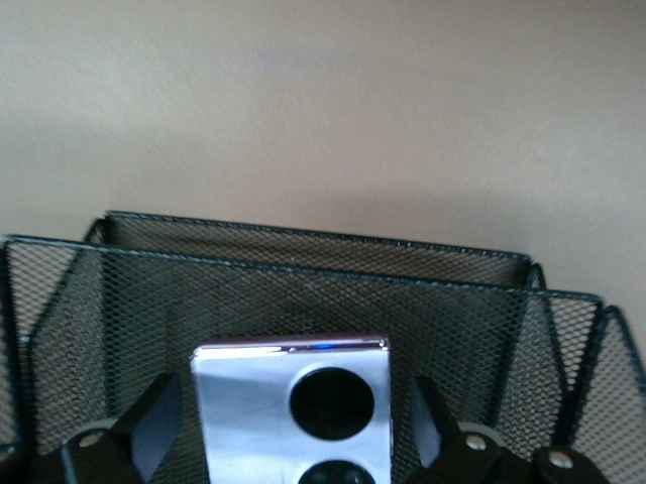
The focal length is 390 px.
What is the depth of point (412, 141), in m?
0.21
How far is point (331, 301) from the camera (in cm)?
22.6
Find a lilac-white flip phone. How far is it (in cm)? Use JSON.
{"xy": [298, 408], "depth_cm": 14.6}
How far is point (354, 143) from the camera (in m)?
0.21
